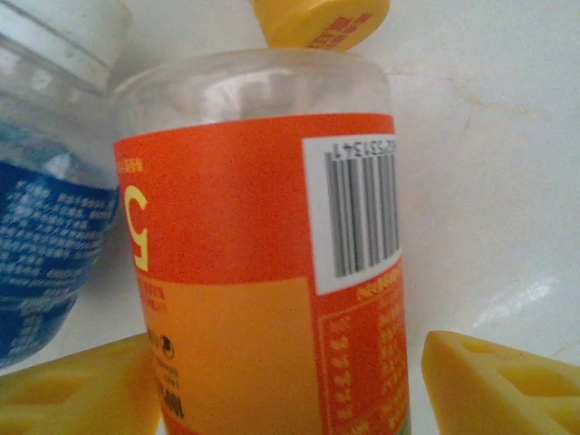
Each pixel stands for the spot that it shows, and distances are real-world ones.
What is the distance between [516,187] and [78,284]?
13.1cm

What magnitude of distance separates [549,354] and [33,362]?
0.172m

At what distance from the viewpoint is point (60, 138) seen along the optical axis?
3.09 inches

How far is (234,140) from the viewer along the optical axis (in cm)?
5.3

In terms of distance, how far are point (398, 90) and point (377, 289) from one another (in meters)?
0.075

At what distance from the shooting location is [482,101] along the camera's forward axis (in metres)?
0.112

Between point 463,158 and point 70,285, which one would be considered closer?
point 70,285

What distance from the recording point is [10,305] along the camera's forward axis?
74mm

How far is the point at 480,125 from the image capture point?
0.113m

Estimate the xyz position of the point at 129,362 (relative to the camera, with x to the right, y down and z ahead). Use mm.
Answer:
(-34, 31, 74)

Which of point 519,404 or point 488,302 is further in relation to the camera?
point 488,302

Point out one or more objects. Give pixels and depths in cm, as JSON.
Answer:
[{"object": "blue-labelled bottle", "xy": [45, 208], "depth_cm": 7.5}, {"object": "yellow cap", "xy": [317, 20], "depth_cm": 7.5}, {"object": "orange-red label", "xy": [263, 263], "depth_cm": 5.5}]

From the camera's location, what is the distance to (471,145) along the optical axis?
11.3 cm

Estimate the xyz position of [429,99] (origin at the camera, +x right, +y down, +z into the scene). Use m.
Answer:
(0.044, -0.037, 0.113)

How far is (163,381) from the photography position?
6.7 cm

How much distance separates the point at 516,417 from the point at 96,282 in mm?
119

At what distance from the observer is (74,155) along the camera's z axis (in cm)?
8.1

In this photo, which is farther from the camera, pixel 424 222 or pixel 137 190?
pixel 424 222
